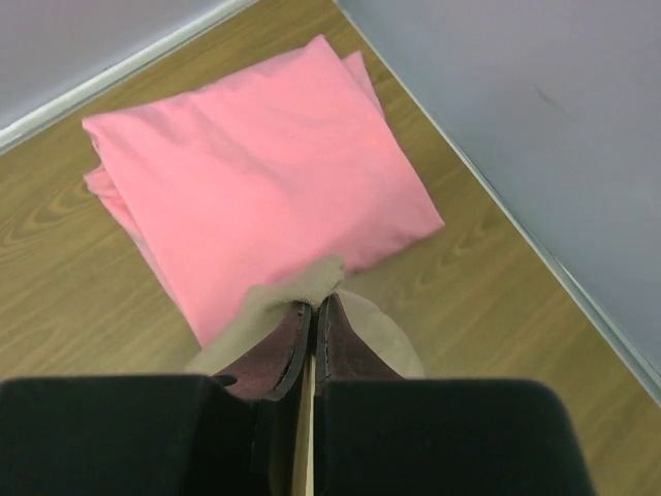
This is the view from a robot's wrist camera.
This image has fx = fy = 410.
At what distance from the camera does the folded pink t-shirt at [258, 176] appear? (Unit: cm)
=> approximately 32.6 centimetres
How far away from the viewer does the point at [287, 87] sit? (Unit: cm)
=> approximately 35.0 centimetres
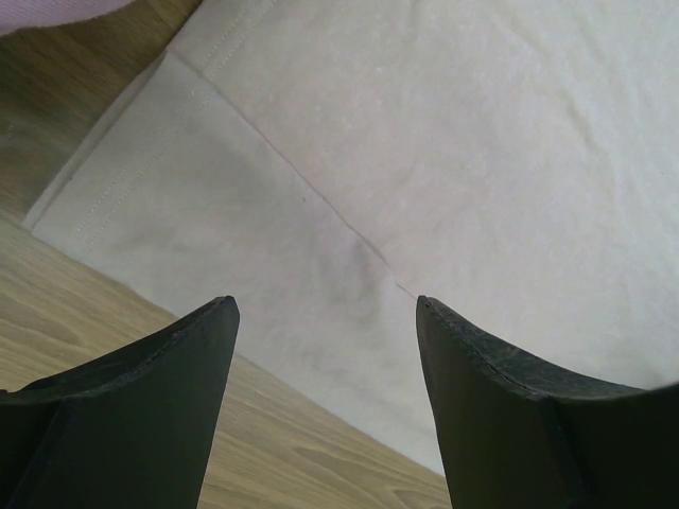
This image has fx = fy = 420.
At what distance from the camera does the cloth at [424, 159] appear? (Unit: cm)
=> approximately 23.5 centimetres
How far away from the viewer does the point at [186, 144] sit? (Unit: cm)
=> approximately 19.7 centimetres
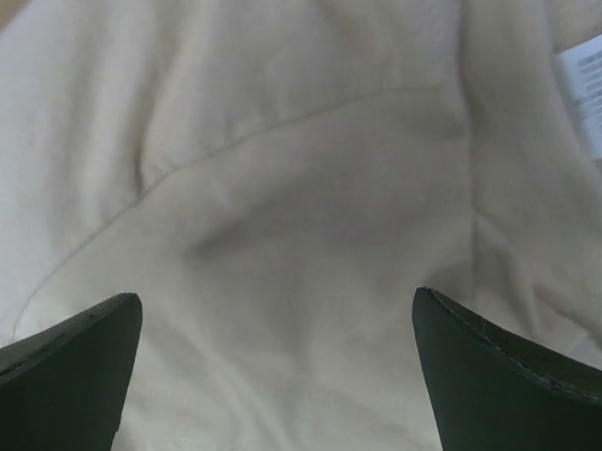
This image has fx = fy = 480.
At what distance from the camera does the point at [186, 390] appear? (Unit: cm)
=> approximately 21.0 centimetres
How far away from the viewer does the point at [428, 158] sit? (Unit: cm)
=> approximately 14.5 centimetres
